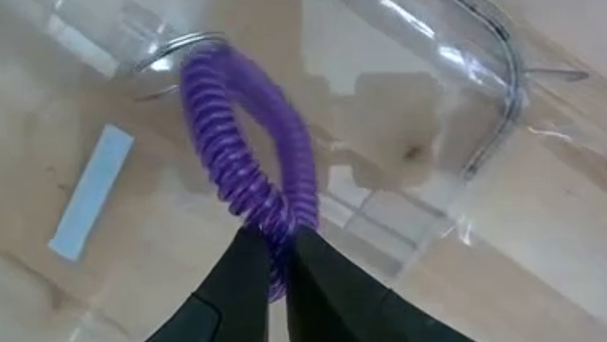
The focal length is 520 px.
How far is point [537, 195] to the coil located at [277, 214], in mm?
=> 108 mm
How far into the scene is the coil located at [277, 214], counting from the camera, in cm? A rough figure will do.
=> 11 cm
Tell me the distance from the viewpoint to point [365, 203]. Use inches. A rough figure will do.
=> 7 in
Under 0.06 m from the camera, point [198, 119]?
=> no
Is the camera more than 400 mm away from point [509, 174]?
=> no
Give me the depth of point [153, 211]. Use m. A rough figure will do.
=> 0.16 m
